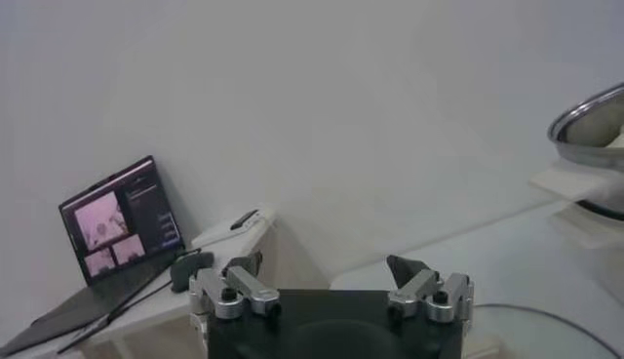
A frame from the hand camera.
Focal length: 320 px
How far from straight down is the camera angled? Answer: 79 deg
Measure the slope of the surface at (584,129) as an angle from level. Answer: 74 deg
